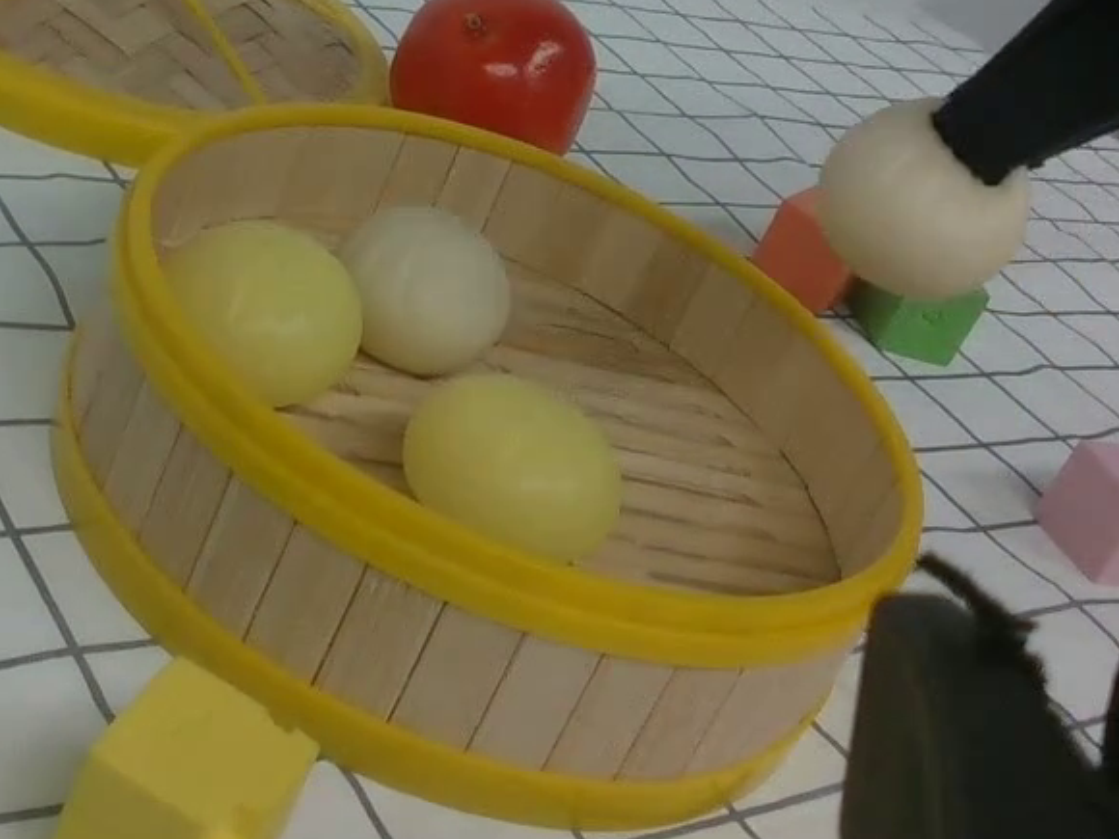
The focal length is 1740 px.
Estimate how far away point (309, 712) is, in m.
0.382
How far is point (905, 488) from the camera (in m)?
0.443
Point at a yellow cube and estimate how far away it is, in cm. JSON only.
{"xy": [190, 780], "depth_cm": 32.0}
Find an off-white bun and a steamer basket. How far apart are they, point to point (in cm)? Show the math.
Off-white bun: at (919, 226), depth: about 49.6 cm
Steamer basket: at (585, 693), depth: about 37.0 cm
Offset in the image plane: about 15.1 cm
Depth offset = 49.6 - 37.0 = 12.6 cm
Distance = sqrt(offset in the image plane^2 + depth offset^2) = sqrt(15.1^2 + 12.6^2) = 19.7 cm
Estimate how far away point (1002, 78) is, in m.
0.462
